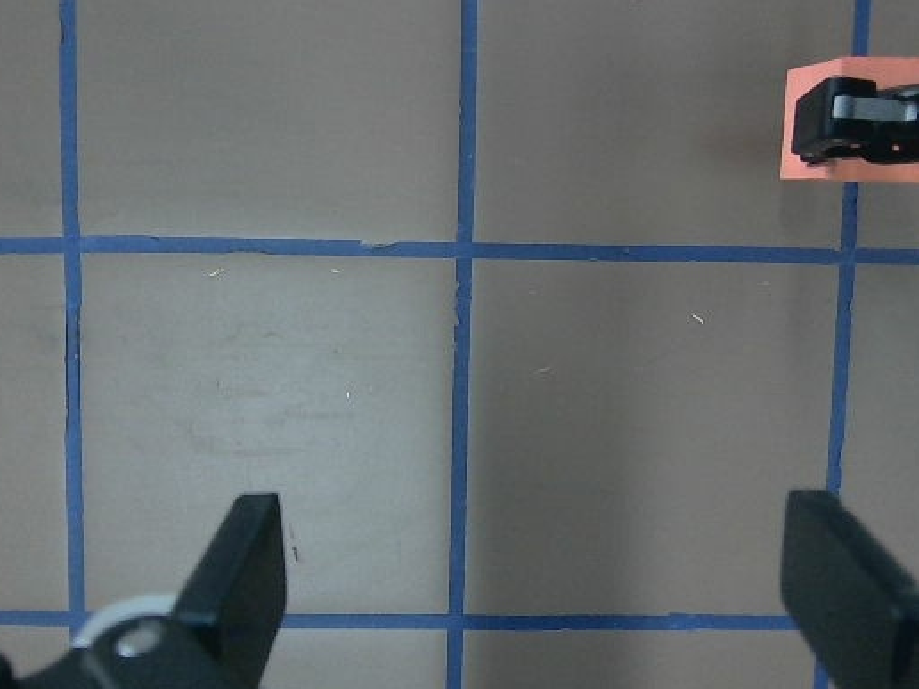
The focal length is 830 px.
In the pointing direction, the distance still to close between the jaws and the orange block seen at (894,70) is 31.3 cm.
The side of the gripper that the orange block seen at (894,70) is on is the right.
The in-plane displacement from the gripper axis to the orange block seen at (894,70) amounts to 20.5 cm right and 10.3 cm up.
